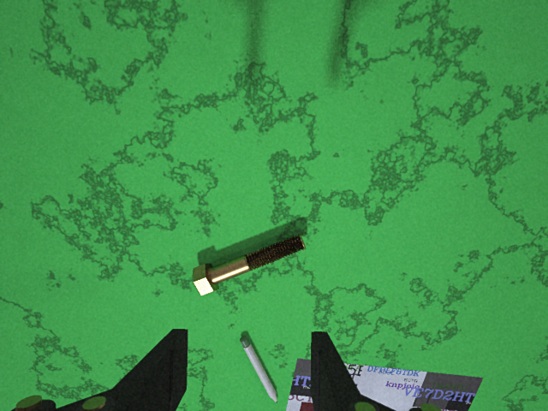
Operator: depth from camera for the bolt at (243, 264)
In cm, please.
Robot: 24.8 cm
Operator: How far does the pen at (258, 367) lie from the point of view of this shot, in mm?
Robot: 297 mm
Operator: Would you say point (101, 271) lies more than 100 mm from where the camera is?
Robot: Yes
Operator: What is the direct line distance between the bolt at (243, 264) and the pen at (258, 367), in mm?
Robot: 128 mm
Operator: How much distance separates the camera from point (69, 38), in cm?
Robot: 21.1 cm
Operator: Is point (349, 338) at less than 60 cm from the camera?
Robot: Yes
